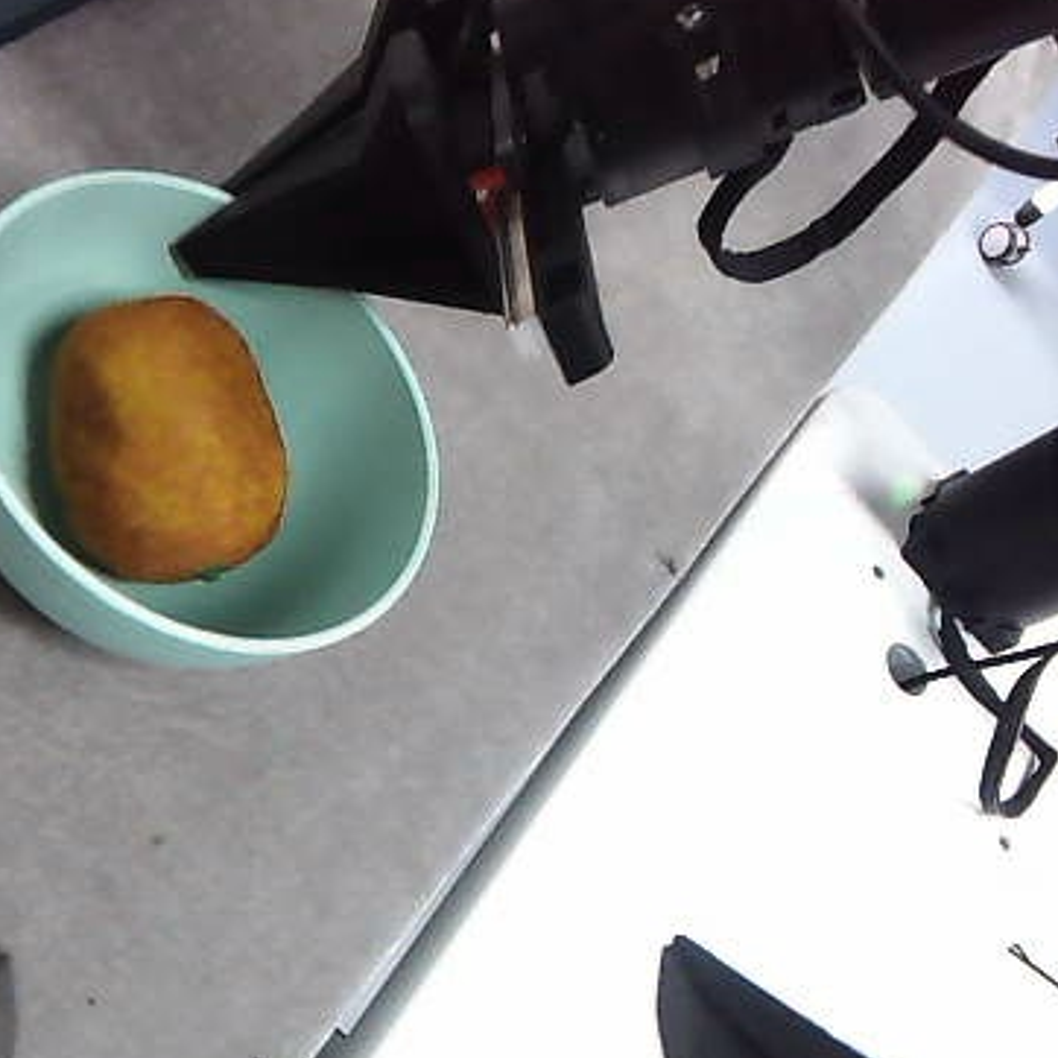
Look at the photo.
Q: Any idea how wide the golden oval fruit is?
A: about 5.5 cm
Q: Please tell me the depth of the bowl as seen from the camera.
A: about 26.7 cm
